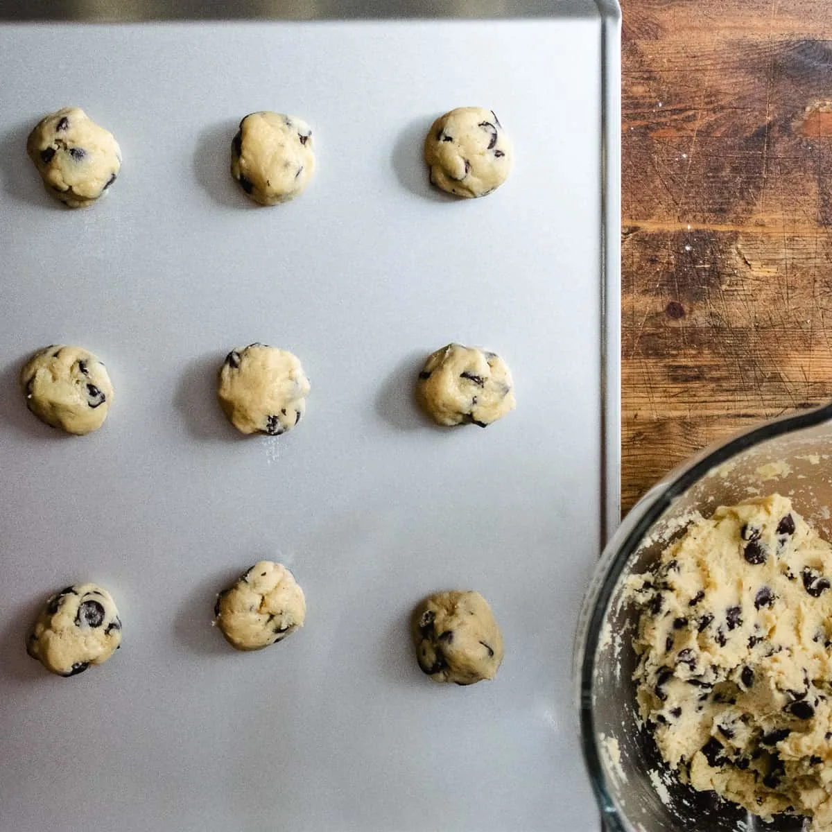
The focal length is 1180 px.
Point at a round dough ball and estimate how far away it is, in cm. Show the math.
Pixel: (74, 157)
Edges: (46, 116), (100, 195)
Apparent size = sqrt((100 - 46)^2 + (195 - 116)^2) = 96 px
True size: about 4.0 cm
Distance = focal length * true size / apparent size = 1180 * 4.0 / 96 = 49.2 cm
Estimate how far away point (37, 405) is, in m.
0.497
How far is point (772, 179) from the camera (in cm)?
51.2
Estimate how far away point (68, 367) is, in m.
0.496
